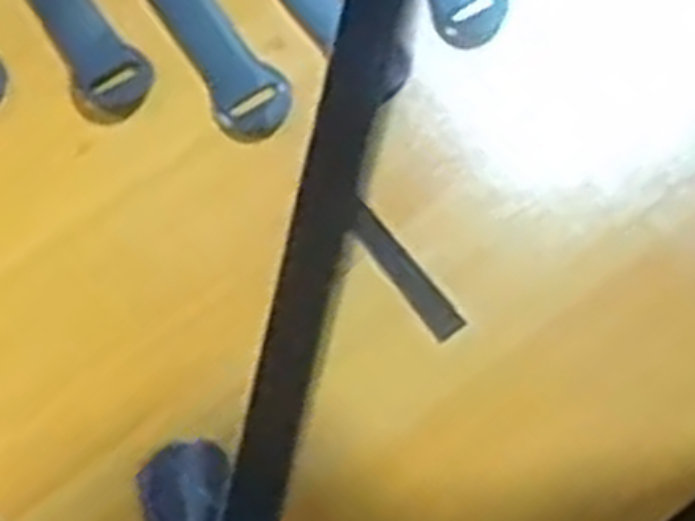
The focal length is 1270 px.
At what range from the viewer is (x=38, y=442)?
399mm

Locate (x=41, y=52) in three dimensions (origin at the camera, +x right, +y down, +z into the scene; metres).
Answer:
(-0.109, -0.074, 0.445)

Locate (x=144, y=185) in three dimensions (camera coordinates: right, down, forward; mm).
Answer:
(-69, -26, 426)

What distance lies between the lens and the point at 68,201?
1.394 ft

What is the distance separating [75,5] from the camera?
1.480 feet

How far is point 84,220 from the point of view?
422mm

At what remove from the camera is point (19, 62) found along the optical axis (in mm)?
443

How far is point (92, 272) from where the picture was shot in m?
0.415

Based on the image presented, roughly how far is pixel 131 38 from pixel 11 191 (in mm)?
72

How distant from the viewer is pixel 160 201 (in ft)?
1.389

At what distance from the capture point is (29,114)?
0.437m

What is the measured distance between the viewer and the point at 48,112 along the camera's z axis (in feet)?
1.435

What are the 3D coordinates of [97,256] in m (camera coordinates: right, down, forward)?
(-0.083, -0.001, 0.417)
